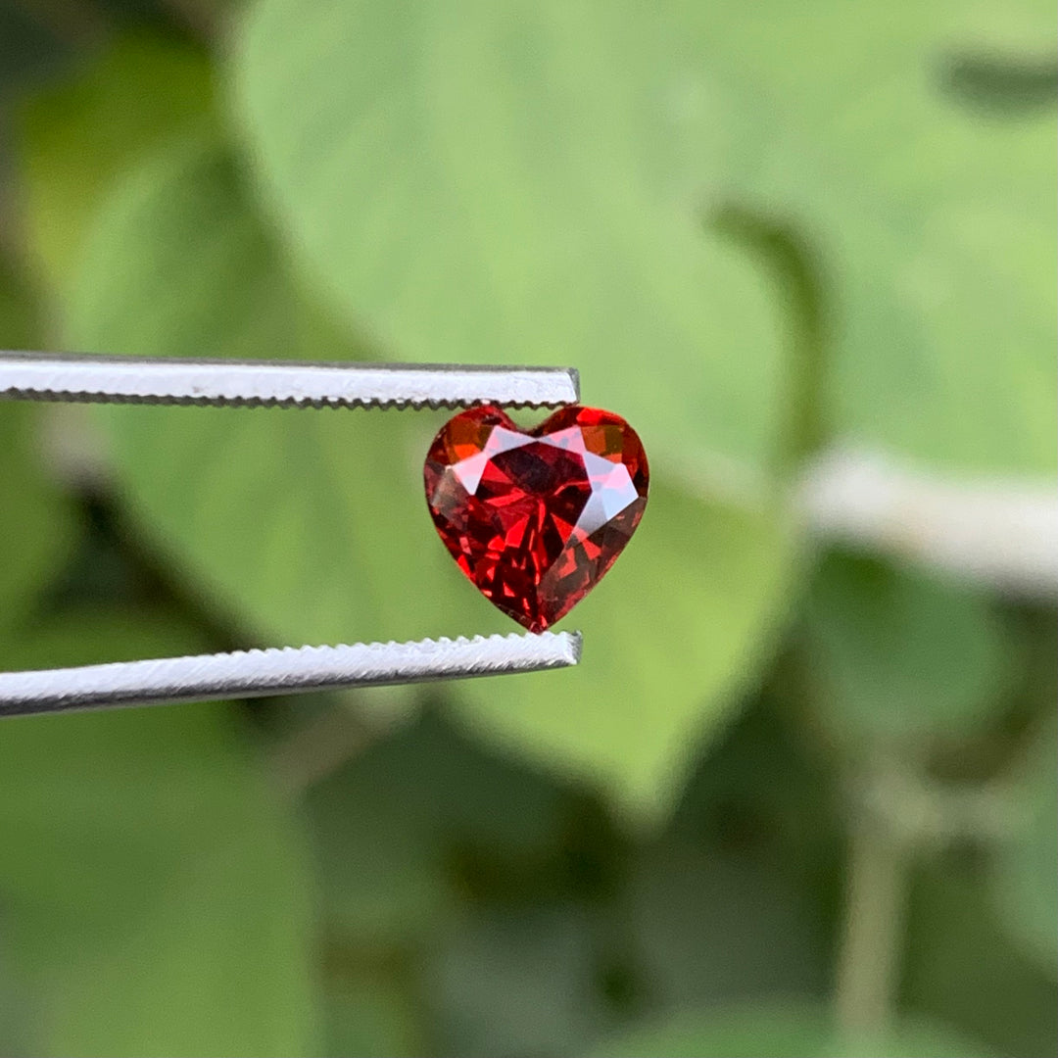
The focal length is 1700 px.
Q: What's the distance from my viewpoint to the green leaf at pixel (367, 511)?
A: It's roughly 12.3 cm from the lens.
